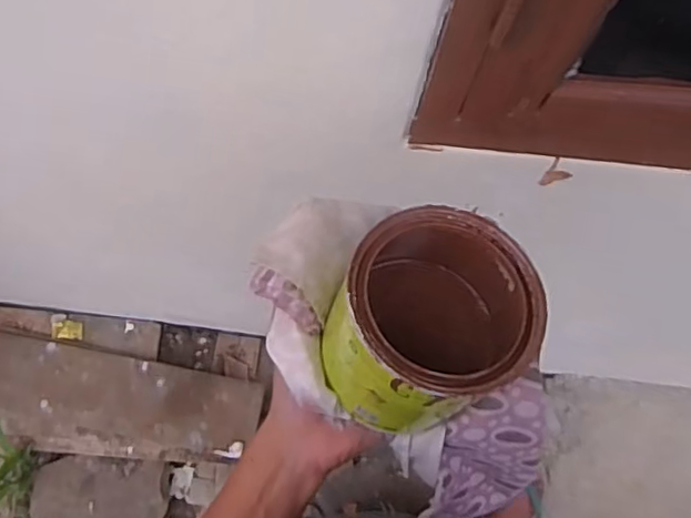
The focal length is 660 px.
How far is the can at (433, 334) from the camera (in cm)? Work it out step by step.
Edges: (324, 321), (547, 321)
True size ≈ 13.3 cm
Size in the image = 547 - 324 = 223 px
Distance = focal length * true size / size in the image = 660 * 13.3 / 223 = 39.4 cm
